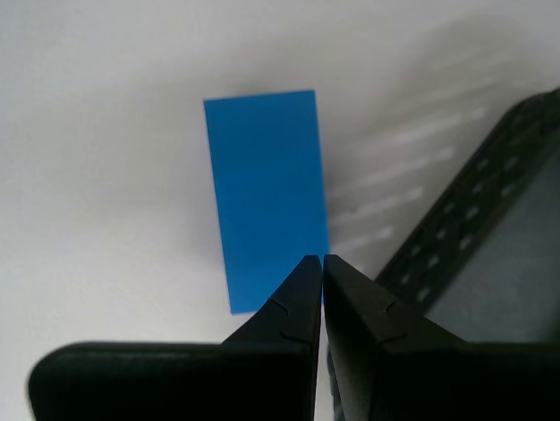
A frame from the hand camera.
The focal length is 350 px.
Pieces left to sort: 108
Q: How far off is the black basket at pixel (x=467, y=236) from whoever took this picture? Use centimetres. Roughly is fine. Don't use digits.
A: fifteen centimetres
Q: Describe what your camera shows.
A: A blue rectangular object lies on a pale surface beside part of a dark container with holes along its side, with black gripper fingers at the bottom of the view.
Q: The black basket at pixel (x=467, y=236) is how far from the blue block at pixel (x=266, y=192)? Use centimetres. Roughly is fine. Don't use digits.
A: nine centimetres
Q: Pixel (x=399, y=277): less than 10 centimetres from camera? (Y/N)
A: N
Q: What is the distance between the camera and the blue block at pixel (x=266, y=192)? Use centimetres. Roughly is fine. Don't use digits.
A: thirteen centimetres
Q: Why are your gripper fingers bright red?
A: They aren't red; they're black.
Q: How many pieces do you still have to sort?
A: 108 pieces
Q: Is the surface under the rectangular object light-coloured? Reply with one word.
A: Yes
